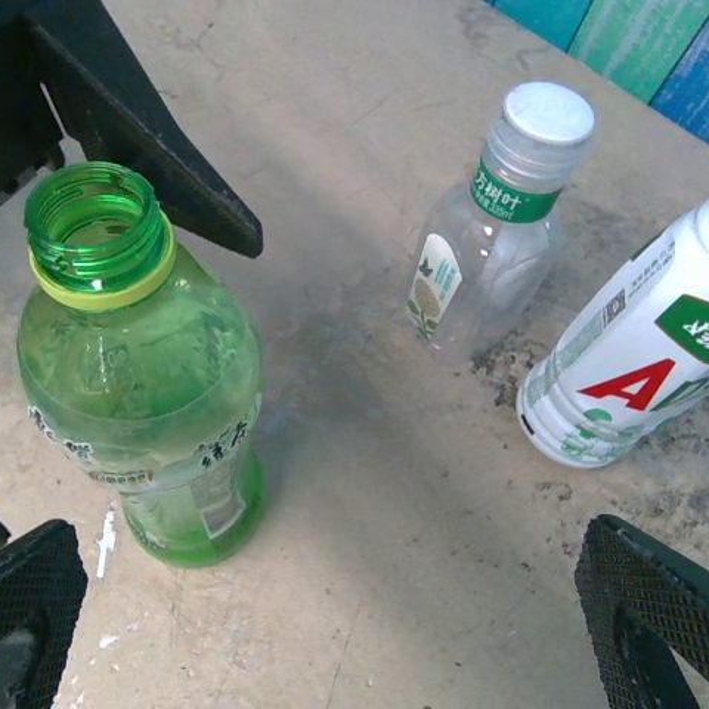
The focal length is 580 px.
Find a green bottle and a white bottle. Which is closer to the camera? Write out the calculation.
Green bottle: at (144, 399), depth ≈ 14.6 cm
White bottle: at (646, 340), depth ≈ 23.4 cm
Compare the depths: 14.6 < 23.4
Answer: green bottle
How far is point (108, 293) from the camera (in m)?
0.124
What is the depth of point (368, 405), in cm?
34.0
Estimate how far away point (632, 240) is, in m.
0.425
